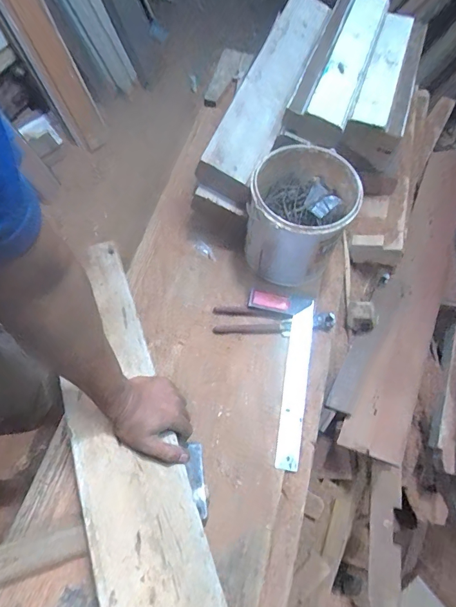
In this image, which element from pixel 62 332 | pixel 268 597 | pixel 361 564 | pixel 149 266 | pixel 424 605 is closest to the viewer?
pixel 62 332

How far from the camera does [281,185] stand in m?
0.70

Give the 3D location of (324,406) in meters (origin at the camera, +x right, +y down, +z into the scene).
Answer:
(0.190, 0.203, 0.761)

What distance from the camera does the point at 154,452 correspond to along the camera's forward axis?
53.5cm

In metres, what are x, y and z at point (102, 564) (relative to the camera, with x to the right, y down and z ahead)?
(-0.157, 0.327, 0.484)

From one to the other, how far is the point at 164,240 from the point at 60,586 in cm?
58.9

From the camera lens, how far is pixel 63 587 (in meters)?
0.54

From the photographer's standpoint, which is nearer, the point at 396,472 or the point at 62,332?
the point at 62,332

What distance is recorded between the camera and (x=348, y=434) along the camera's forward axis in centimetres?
72.1

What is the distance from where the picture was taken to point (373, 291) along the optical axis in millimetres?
879

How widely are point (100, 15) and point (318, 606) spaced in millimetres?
2190

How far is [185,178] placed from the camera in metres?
0.97

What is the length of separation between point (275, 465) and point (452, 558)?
112.1 cm

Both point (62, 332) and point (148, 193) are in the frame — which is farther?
point (148, 193)

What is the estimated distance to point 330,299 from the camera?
2.596ft

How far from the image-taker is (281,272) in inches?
28.87

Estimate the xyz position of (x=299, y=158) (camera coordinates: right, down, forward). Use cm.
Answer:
(12.8, -25.9, 69.3)

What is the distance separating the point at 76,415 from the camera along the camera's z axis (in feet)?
1.90

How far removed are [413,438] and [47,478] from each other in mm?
758

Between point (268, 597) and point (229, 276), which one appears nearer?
point (268, 597)

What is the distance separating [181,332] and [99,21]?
1.68 metres

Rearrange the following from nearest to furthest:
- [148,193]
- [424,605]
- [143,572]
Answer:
[143,572] → [424,605] → [148,193]

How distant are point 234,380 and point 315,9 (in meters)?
0.86
